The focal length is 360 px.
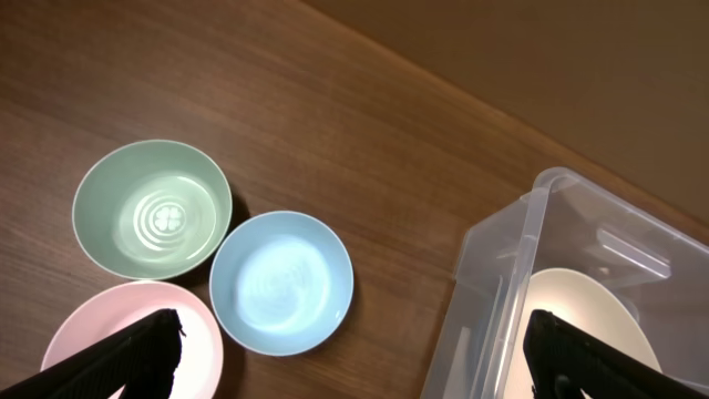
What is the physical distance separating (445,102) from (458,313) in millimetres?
263

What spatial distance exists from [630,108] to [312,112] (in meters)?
0.36

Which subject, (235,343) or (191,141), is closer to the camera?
(235,343)

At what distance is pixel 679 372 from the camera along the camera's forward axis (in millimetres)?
372

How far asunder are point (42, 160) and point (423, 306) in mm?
394

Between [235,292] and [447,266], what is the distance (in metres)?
0.22

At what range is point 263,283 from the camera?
34.3cm

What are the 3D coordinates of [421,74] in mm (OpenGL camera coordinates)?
(85, 164, -466)

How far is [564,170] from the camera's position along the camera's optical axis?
29.9 centimetres

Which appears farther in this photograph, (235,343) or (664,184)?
(664,184)

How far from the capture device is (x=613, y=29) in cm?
33.3

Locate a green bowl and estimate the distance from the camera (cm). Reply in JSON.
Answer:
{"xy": [152, 207], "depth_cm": 33.8}

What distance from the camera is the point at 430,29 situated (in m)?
0.41

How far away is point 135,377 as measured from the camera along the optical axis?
7.8 centimetres

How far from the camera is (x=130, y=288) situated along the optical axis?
0.914ft

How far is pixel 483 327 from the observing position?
0.28 meters

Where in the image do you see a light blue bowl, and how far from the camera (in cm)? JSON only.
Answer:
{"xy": [281, 282], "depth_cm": 34.7}

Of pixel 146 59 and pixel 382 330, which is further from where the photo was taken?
pixel 146 59

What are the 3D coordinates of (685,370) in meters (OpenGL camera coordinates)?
(0.340, -0.175, -0.369)
